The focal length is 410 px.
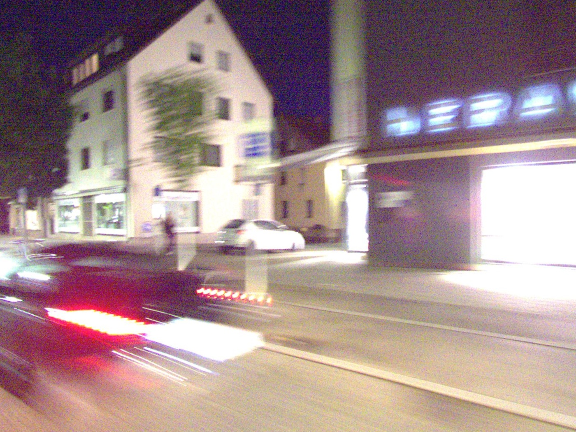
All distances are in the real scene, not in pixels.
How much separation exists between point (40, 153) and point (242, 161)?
13845 millimetres

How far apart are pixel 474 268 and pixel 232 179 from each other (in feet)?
58.4

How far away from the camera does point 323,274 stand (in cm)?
1029

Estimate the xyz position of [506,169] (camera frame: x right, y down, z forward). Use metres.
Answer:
(5.24, -1.08, 10.01)

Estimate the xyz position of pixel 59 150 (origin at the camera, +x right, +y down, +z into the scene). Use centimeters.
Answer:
(-990, -276, 1755)

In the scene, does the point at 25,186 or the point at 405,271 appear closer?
the point at 405,271

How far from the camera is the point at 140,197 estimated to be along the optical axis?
21.3 m

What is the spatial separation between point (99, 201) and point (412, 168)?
19.3 m

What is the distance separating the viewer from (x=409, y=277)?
376 inches

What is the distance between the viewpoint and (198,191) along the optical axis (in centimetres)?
2390

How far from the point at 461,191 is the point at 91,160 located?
2143 cm

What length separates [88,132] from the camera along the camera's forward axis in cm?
2452

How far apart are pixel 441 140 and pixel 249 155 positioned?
17.5 ft

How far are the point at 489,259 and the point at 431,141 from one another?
10.2ft

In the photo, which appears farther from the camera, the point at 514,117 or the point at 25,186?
the point at 25,186

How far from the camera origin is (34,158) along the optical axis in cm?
1677

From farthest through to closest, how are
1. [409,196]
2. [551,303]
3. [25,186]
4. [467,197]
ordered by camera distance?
[25,186]
[409,196]
[467,197]
[551,303]

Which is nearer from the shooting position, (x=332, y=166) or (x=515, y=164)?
(x=515, y=164)

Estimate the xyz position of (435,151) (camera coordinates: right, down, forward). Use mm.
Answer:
(3564, -1507, 10011)

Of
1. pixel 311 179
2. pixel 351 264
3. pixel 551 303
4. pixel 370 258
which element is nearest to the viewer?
pixel 551 303

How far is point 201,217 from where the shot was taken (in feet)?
78.9

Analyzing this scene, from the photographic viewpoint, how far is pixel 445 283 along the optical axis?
8510mm

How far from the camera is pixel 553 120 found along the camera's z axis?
9249 millimetres
